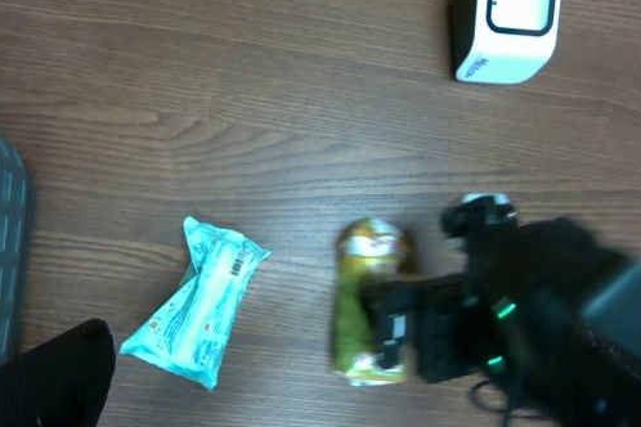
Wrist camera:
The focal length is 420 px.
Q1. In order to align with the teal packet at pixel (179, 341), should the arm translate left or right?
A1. Left, I think.

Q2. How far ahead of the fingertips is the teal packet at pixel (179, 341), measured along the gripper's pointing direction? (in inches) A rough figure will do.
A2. Around 7 inches forward.

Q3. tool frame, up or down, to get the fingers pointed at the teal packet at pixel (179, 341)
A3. Shift down.

